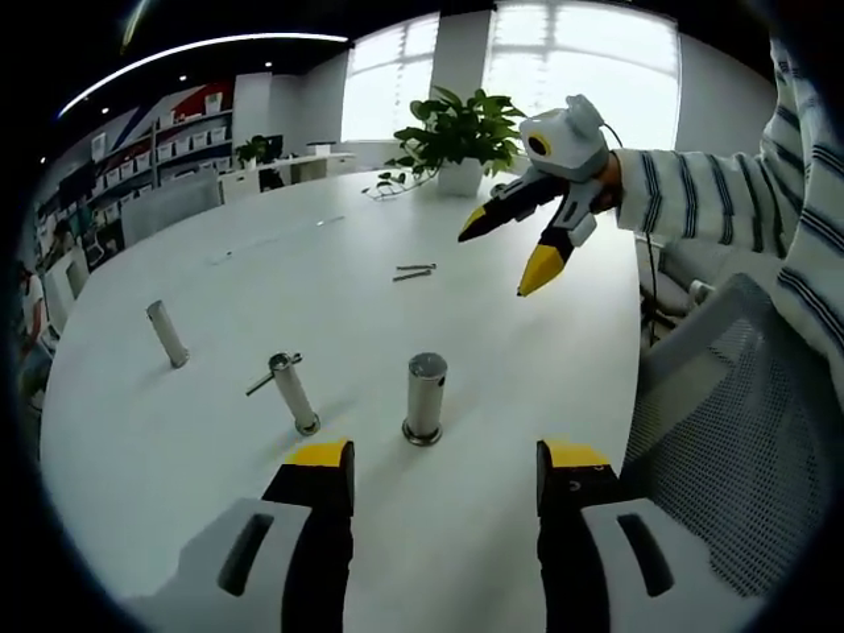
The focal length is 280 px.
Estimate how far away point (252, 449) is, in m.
0.14
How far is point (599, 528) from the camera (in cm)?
4.8
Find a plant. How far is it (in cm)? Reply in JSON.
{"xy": [253, 148], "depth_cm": 206.1}
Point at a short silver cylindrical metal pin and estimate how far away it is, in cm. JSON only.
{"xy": [426, 376], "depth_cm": 13.3}
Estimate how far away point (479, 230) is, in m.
0.30
